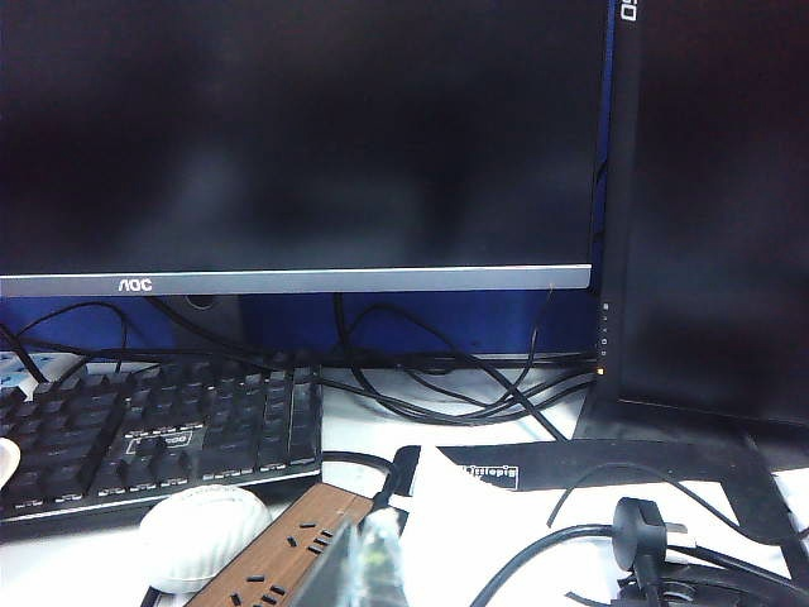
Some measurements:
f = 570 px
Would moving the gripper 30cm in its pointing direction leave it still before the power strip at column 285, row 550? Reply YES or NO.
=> NO
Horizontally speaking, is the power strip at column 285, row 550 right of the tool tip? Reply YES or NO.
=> NO
